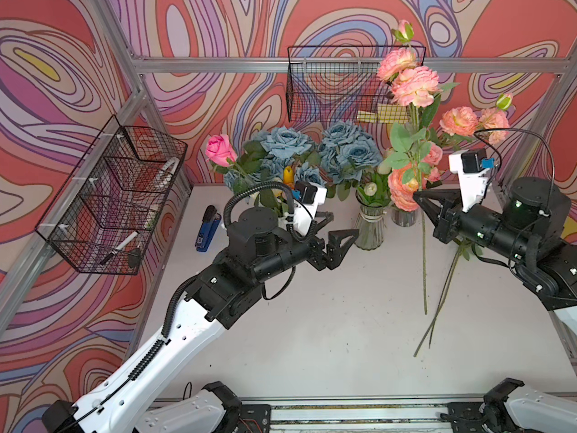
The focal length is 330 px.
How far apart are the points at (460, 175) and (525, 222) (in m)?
0.116
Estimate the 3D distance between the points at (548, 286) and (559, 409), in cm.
27.7
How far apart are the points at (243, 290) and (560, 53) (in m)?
1.028
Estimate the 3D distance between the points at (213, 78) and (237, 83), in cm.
6.6
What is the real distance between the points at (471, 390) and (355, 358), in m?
0.284
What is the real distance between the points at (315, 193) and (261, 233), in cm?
12.1
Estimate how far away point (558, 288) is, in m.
0.425
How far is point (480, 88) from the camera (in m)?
1.004
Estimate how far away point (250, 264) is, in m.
0.478
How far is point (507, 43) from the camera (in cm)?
90.4
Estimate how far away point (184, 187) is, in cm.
123.0
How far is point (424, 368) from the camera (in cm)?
82.8
